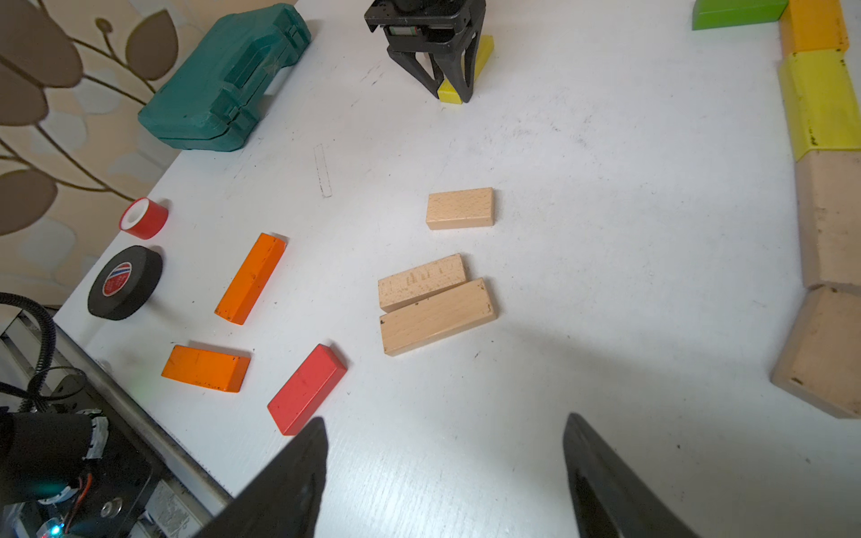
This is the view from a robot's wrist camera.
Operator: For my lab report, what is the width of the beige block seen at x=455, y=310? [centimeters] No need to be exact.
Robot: 3 cm
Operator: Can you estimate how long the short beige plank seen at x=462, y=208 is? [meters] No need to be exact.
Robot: 0.06 m
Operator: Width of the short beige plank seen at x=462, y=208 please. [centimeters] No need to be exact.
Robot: 3 cm
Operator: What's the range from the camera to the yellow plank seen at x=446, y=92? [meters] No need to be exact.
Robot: 0.35 m
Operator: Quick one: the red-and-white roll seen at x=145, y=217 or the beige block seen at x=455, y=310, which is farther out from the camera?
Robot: the red-and-white roll
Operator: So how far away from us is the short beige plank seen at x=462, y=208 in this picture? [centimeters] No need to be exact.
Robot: 27 cm
